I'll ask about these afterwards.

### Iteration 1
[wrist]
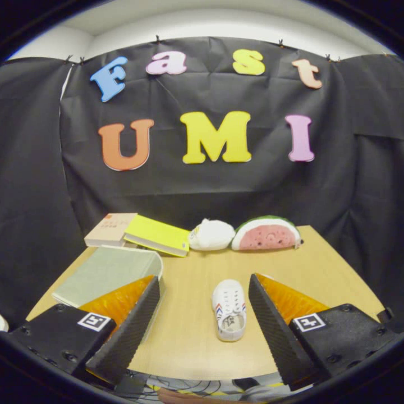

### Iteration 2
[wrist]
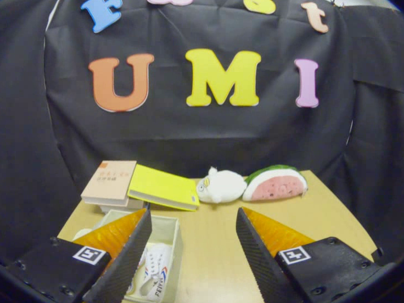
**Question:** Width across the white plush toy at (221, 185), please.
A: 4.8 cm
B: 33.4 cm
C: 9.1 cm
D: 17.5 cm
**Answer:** D: 17.5 cm

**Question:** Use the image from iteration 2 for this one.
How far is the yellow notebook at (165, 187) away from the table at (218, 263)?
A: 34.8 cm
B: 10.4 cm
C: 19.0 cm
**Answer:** A: 34.8 cm

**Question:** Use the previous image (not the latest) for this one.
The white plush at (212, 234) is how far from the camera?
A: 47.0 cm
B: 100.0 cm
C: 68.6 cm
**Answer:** C: 68.6 cm

